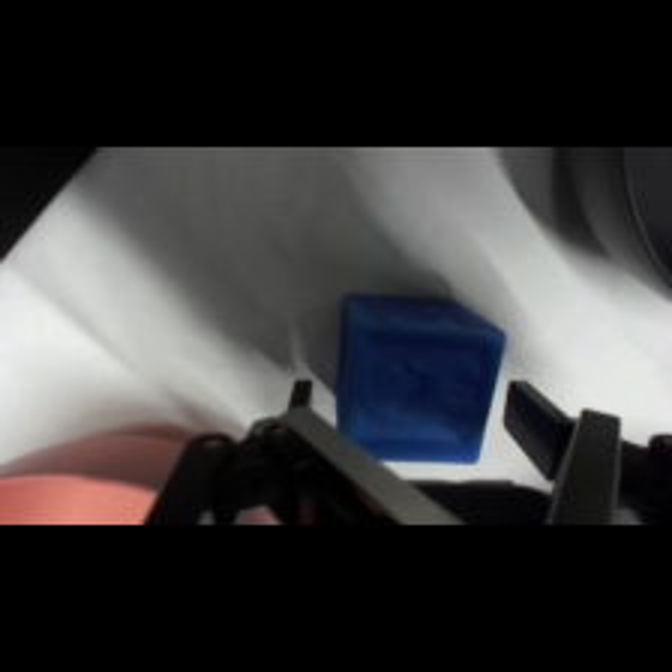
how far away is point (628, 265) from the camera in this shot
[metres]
About 0.132 m
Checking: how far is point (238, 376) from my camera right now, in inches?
About 6.9 in
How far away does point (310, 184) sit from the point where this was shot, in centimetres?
About 15.0 cm
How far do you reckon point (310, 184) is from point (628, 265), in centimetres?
About 12.4 cm
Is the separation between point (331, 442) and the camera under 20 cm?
Yes
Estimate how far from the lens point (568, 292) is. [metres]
About 0.165 m
